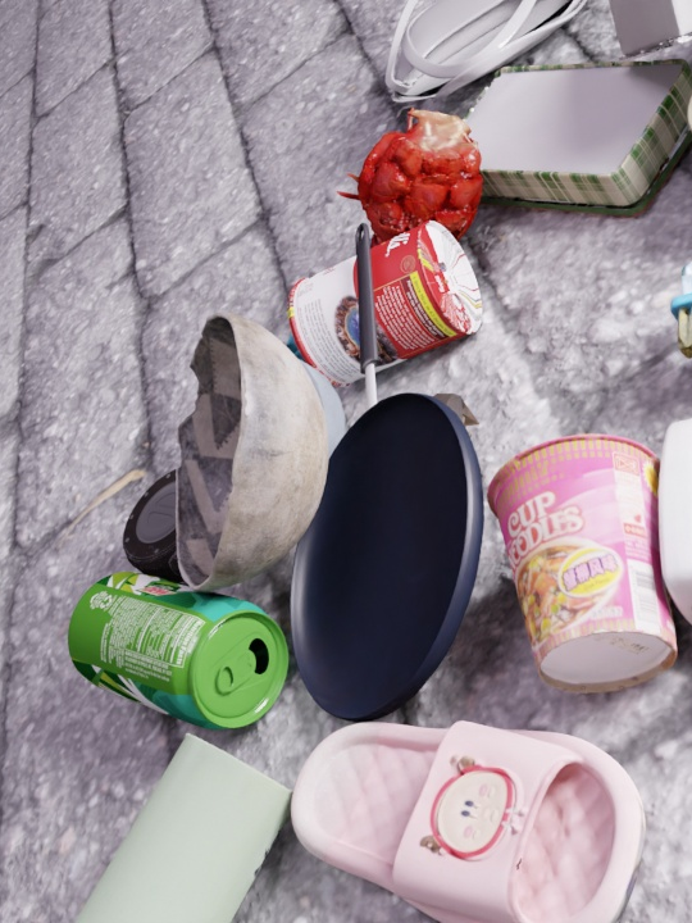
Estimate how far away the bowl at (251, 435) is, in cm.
75.7
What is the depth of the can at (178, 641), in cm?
77.2
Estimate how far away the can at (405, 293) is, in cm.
86.5
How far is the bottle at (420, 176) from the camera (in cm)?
89.3
